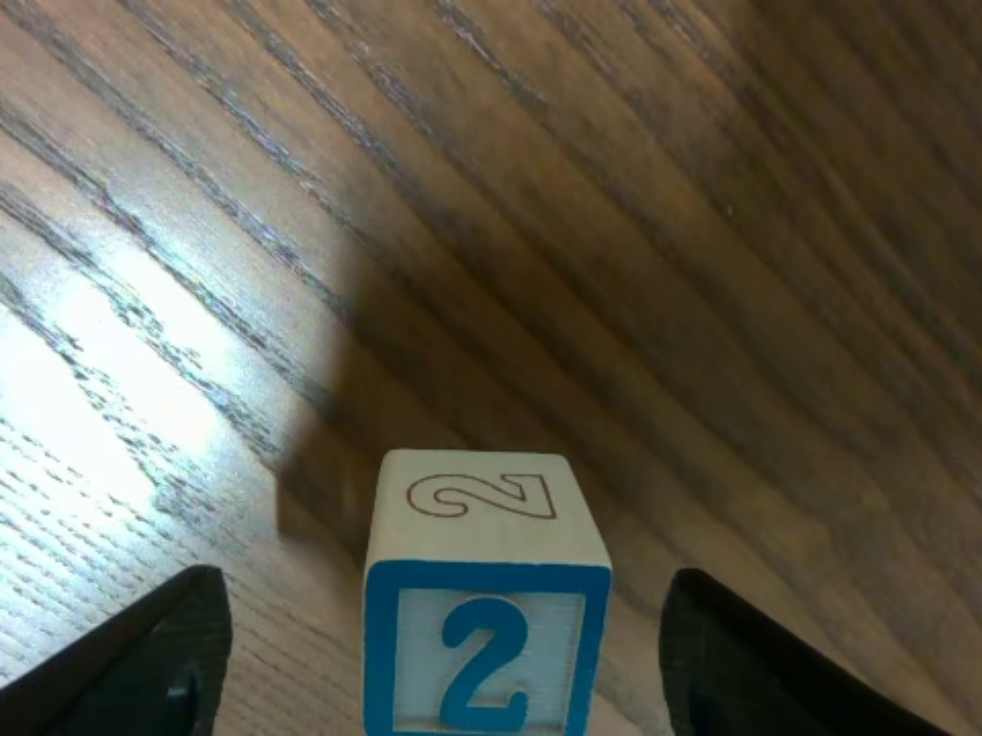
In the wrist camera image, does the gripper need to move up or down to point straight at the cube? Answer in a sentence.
In image space, the end effector points at the cube after moving up.
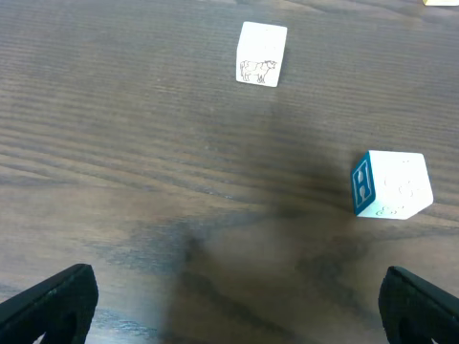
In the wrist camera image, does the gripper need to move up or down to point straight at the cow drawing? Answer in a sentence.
In image space, the end effector points at the cow drawing after moving up.
